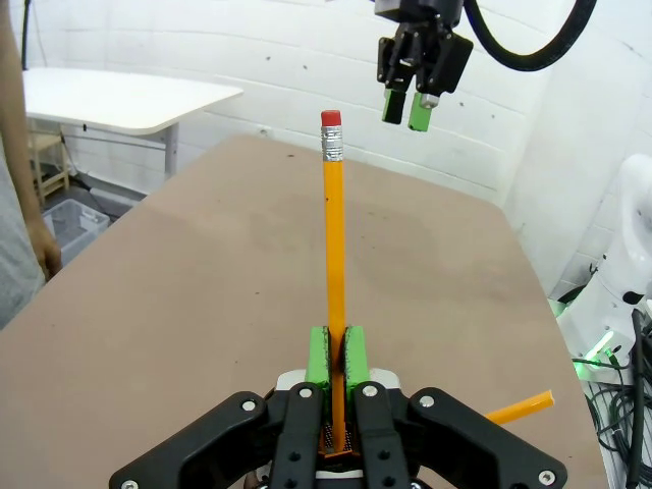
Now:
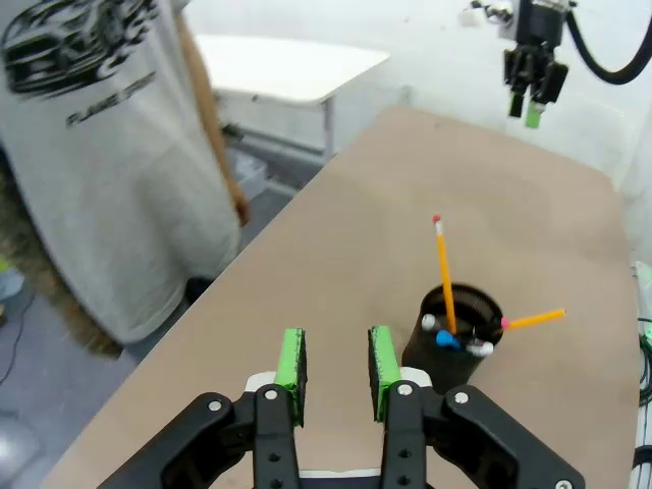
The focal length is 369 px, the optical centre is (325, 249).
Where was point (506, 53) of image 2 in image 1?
[382, 42]
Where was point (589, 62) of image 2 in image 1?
[495, 49]
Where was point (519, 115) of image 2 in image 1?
[398, 121]
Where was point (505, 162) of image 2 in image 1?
[375, 195]
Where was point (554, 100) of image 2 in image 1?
[452, 90]
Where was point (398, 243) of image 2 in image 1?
[232, 307]
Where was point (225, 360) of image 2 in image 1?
out of view
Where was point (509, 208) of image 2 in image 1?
[386, 248]
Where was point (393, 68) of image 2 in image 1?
[249, 111]
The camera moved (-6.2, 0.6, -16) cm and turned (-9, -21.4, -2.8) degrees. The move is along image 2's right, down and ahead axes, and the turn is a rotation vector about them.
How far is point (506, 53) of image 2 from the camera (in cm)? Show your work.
In image 1: (382, 42)
Lens distortion: too large to triangulate
Estimated depth ≈ 42.9 cm
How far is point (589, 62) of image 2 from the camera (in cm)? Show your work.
In image 1: (495, 49)
Lens distortion: too large to triangulate
Estimated depth ≈ 36.2 cm
